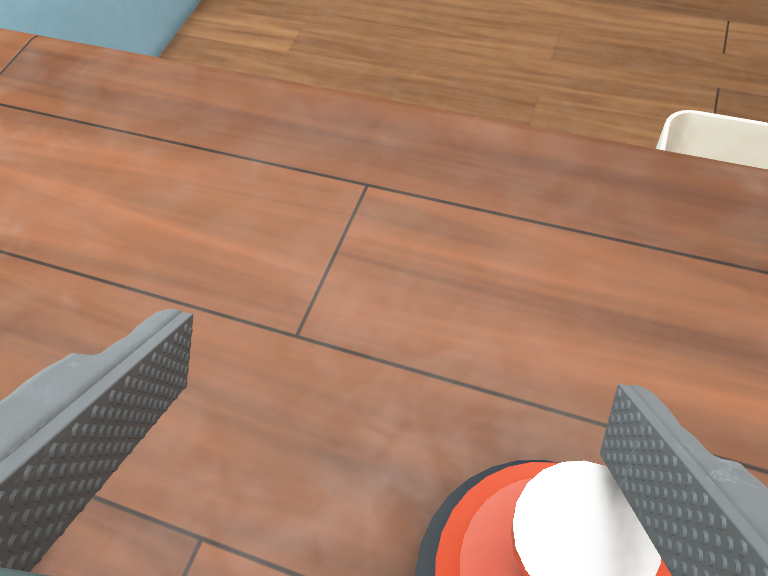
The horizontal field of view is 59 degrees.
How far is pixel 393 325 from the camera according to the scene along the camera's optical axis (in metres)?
0.395

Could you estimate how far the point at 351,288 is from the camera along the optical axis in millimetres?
411

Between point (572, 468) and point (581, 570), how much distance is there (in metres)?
0.030

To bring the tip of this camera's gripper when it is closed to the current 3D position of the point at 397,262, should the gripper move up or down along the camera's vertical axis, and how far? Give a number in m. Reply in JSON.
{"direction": "up", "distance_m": 0.045}

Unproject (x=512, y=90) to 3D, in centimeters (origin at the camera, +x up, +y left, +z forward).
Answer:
(49.5, -32.2, 169.0)

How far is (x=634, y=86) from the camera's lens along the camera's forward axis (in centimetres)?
166.0

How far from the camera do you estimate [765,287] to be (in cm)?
38.6

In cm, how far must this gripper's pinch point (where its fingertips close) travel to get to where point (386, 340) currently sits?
18.4

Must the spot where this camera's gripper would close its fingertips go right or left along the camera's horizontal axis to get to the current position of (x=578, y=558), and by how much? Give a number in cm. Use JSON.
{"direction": "right", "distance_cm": 5.3}

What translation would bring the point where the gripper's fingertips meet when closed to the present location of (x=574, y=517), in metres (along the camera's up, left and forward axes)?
(-0.041, -0.054, 0.001)

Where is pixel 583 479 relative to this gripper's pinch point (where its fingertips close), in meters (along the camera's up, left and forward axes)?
(-0.031, -0.058, 0.007)

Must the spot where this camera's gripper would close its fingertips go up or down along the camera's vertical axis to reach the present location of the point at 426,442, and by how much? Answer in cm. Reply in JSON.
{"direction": "down", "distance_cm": 5.2}

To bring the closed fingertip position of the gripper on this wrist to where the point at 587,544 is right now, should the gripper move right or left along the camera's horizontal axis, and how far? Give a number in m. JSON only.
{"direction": "right", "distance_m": 0.056}

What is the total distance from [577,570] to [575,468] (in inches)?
1.21

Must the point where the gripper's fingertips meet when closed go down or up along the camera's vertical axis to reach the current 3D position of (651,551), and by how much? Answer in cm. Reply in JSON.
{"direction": "down", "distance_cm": 4.9}

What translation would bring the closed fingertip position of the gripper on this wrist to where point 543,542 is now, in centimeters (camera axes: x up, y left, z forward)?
(-4.8, -4.3, -0.2)

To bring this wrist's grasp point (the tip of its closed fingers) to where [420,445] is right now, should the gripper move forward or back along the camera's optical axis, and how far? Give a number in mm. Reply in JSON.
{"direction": "forward", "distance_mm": 149}

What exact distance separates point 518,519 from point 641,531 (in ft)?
0.120

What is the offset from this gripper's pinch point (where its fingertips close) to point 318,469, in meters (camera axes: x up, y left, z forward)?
(-0.066, 0.039, 0.147)

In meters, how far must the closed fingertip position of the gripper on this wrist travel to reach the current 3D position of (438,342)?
0.182
